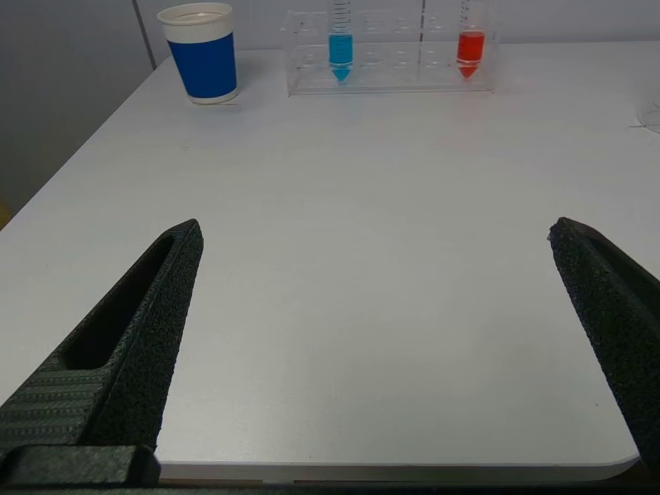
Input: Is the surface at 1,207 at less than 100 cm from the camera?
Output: no
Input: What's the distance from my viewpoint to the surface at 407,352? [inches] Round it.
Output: 10 in
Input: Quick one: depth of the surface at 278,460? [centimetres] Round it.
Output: 21 cm
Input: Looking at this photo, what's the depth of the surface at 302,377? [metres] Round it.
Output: 0.25 m
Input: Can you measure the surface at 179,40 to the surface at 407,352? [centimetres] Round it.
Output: 41 cm
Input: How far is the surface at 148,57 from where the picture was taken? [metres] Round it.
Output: 0.72 m
